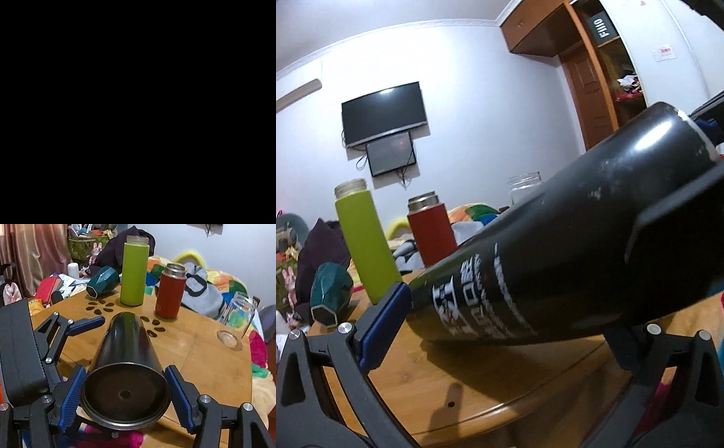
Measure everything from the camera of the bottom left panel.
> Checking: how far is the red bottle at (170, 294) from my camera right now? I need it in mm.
approximately 335 millimeters
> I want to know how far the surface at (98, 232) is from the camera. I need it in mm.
approximately 1496 millimeters
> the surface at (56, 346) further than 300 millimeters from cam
no
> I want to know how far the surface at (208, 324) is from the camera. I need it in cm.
approximately 38.4 centimeters
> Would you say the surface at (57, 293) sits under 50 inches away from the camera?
yes
